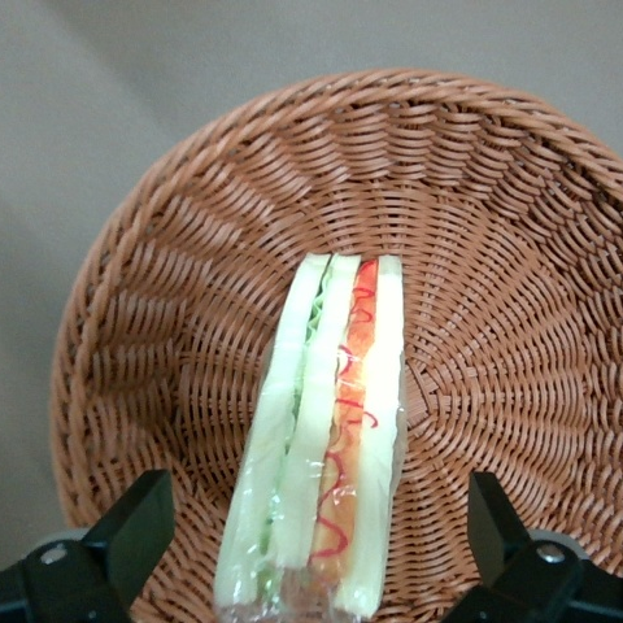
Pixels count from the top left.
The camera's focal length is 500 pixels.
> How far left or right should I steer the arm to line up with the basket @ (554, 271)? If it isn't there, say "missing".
11.4 centimeters to the right
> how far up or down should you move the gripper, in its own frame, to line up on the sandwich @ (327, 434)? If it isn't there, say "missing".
1.2 centimeters up
